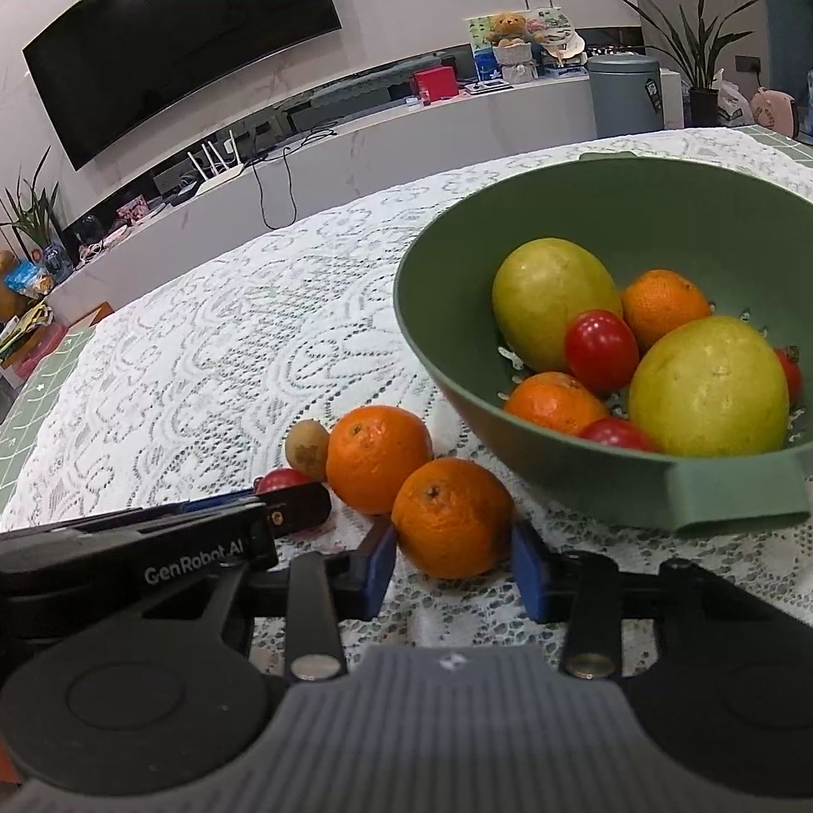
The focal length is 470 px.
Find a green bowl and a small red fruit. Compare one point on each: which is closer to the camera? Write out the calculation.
Green bowl: at (762, 252), depth ≈ 18.6 cm
Small red fruit: at (602, 348), depth ≈ 16.4 cm
Comparison: 16.4 < 18.6
Closer to the camera: small red fruit
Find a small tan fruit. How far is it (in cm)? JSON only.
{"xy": [306, 444], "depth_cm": 20.2}
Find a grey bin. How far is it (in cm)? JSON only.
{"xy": [626, 89], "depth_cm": 113.8}
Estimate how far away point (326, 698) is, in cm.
4.9
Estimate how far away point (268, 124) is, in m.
1.442
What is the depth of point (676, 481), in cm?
8.9
